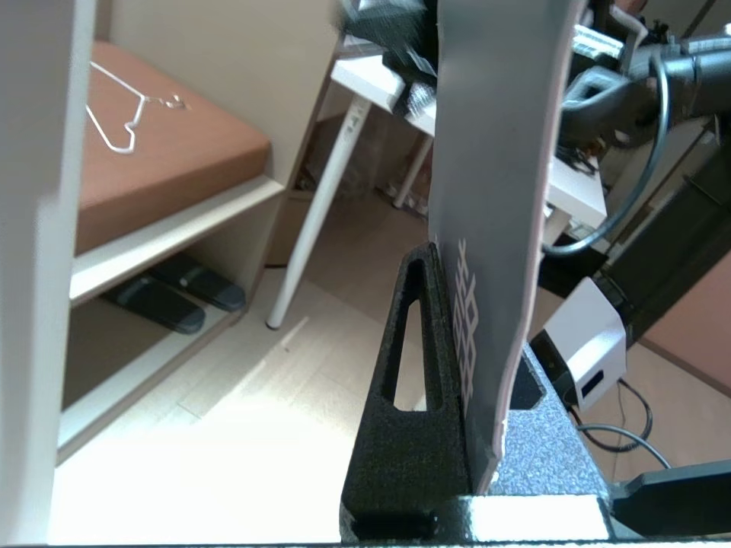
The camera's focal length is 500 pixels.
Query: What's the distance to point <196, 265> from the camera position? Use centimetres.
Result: That's 129.5 centimetres.
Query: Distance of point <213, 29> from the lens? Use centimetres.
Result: It's 102.0 centimetres away.
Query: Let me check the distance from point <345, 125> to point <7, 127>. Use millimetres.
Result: 738 millimetres or so.
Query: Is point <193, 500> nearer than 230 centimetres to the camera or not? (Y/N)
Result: Y
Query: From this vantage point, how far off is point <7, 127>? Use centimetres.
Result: Maybe 35.3 centimetres.
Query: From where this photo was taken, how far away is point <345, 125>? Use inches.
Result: Close to 40.7 inches.
